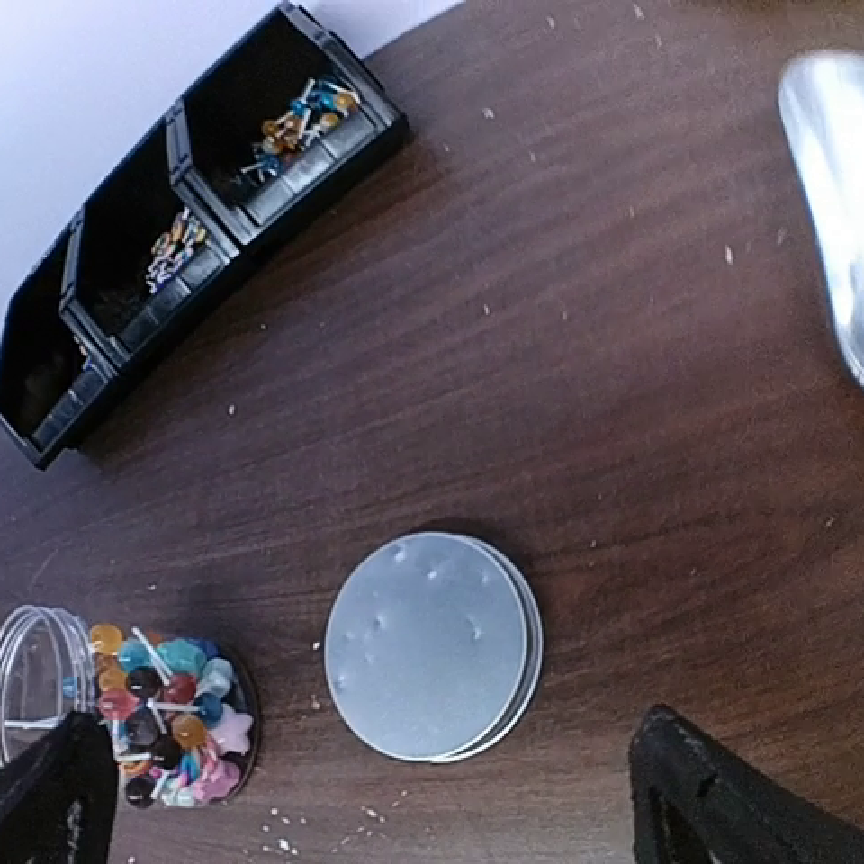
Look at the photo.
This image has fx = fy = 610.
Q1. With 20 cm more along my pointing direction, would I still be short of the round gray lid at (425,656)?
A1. nope

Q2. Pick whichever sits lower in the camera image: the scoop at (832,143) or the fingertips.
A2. In the camera image, the fingertips appear lower than the scoop at (832,143).

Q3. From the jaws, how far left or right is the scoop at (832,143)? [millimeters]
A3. I'd say 134 mm to the right.

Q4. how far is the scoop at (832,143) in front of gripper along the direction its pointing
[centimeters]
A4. 8.6 cm in the pointing direction.

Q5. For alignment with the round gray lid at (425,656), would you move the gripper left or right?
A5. right

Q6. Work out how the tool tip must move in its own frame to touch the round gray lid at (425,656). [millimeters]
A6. Shift 21 mm to the right, 67 mm down and 91 mm forward.

